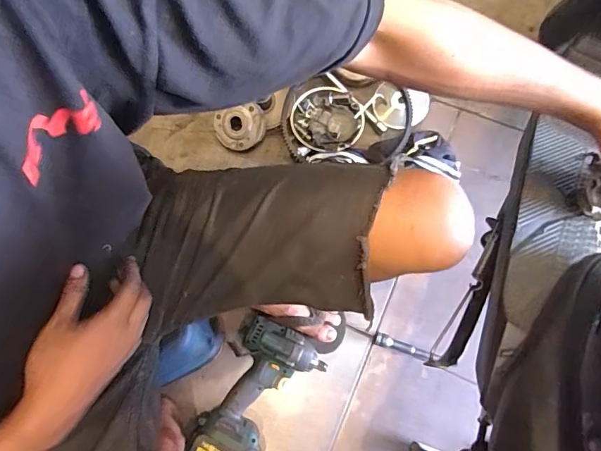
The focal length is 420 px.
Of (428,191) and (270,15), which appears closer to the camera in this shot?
(270,15)

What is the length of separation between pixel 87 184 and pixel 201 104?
0.362ft

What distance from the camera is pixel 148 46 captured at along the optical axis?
0.848 ft

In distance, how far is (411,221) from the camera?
40.2 centimetres

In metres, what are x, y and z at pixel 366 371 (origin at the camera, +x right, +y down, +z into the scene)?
(0.119, 0.267, 0.773)

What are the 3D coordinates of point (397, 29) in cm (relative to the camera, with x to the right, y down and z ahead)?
(7.7, -15.8, 34.0)

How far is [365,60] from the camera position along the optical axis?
37.0 cm

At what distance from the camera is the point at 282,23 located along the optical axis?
29.0 centimetres

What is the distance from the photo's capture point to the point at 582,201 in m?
0.516

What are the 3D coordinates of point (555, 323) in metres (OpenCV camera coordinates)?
(0.243, 0.093, 0.415)

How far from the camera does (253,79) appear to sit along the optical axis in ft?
1.056

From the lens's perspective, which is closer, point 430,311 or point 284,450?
point 284,450

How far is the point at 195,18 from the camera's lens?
10.08 inches

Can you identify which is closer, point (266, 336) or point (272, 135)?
point (266, 336)

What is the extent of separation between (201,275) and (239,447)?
13.85 inches

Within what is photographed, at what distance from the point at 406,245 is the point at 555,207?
0.239m

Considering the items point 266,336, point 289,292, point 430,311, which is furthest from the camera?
point 430,311

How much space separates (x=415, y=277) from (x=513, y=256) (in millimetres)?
349

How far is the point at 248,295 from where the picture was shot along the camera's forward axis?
46.1 centimetres

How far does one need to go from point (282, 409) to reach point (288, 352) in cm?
12.9

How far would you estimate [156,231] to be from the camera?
0.481m

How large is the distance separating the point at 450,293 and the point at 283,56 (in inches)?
24.89

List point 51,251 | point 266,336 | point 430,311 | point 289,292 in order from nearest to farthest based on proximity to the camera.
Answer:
point 51,251
point 289,292
point 266,336
point 430,311
